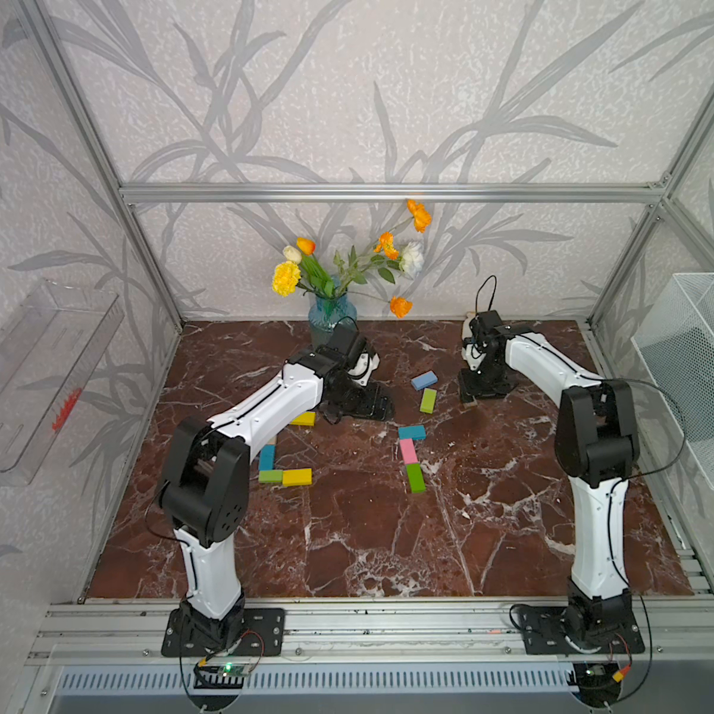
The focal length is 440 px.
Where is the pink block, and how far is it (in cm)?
(409, 453), 96.2 cm
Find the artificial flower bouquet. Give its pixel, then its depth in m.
(302, 268), 1.009 m
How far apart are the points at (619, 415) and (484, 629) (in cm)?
45.6
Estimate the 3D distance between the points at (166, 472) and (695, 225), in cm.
106.1
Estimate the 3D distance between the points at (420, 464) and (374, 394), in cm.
24.6
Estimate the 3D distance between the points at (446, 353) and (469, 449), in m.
0.28
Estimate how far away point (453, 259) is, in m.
1.13
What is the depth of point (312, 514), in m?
0.89
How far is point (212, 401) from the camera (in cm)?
106.7
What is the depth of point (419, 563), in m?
0.83
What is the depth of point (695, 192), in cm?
90.8
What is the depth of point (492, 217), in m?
1.04
